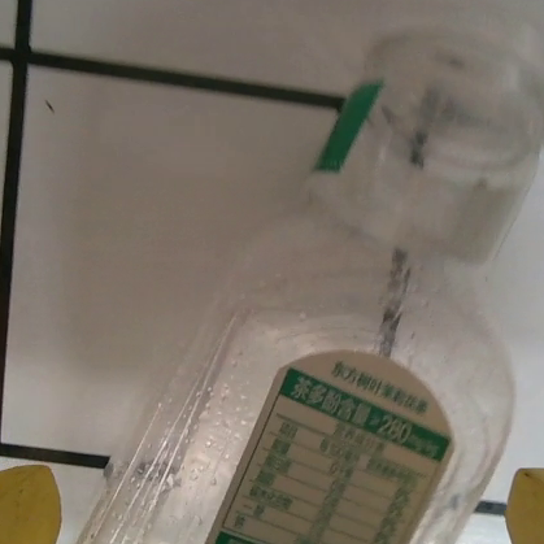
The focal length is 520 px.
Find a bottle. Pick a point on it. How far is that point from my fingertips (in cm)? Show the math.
Where the fingertips would meet: pixel (283, 492), depth: about 9.4 cm
Bottle: pixel (308, 468), depth: about 7.5 cm
Forward = object depth - fingertip depth = 7.5 - 9.4 = -1.9 cm
Right of the fingertips: about 0.3 cm
Down from the fingertips: about -1.0 cm
Total distance = sqrt(forward^2 + right^2 + down^2) = sqrt((-1.9)^2 + 0.3^2 + (-1.0)^2) = 2.2 cm
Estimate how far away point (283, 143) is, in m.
0.127
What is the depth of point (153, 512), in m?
0.139
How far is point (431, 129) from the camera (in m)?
0.128
